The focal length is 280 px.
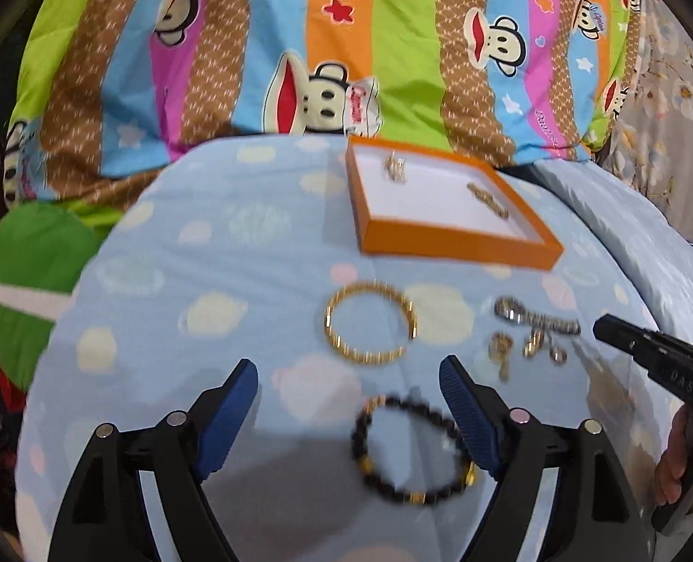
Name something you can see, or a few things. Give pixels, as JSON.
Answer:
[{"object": "gold bangle", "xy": [368, 322]}, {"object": "dark beaded bracelet", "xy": [412, 448]}]

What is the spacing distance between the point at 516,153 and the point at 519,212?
28.3 centimetres

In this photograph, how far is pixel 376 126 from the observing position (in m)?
0.46

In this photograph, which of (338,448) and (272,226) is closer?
(338,448)

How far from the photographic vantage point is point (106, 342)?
129 mm

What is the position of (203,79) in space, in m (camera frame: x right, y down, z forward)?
(-0.270, -0.384, 0.381)

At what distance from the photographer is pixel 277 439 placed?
0.12 meters

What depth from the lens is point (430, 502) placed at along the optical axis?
0.10 meters

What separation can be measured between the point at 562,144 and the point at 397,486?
82.2 centimetres

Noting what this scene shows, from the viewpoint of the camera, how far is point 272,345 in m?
0.15

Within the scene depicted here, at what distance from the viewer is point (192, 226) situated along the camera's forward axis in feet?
0.70

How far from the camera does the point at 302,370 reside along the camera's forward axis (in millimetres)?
146

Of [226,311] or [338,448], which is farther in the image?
[226,311]

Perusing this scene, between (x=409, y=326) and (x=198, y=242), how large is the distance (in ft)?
0.56

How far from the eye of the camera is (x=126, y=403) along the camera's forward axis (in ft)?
0.36

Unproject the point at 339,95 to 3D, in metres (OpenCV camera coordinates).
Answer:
(-0.012, -0.325, 0.419)

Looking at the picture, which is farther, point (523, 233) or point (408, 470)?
point (523, 233)

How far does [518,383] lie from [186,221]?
29.0cm
